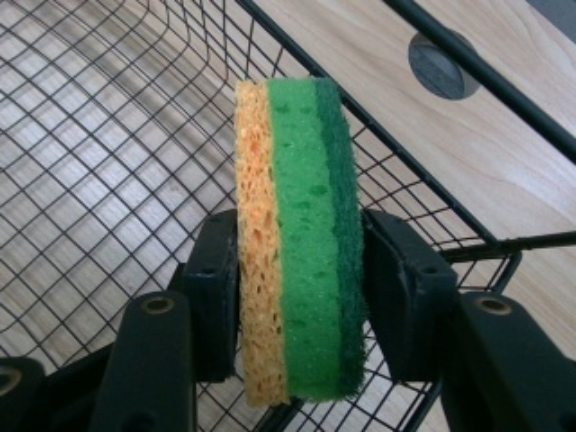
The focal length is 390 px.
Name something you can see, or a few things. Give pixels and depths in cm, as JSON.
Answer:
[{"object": "round dark cap", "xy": [440, 67], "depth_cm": 25.8}, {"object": "sponge", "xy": [297, 236], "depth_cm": 8.0}]

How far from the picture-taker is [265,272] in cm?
7.9

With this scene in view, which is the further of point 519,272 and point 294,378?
point 519,272

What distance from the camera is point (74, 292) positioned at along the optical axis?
15.9 centimetres

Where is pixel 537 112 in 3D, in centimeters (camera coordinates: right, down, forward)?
(5.0, -2.1, 8.0)

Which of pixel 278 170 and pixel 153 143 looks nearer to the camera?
pixel 278 170

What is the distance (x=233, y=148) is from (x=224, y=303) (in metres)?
0.127

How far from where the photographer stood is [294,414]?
16.9 cm

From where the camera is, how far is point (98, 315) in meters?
0.159

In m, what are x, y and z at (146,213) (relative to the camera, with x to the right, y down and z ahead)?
(-0.064, -0.001, 0.173)

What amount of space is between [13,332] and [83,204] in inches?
2.29

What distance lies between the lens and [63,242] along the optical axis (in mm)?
162

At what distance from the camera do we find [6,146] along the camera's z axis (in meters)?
0.165

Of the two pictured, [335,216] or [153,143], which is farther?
[153,143]

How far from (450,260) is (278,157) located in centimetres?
9.5

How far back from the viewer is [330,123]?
8.7 centimetres

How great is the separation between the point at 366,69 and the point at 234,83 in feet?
0.250

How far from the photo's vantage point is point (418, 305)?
7.1cm
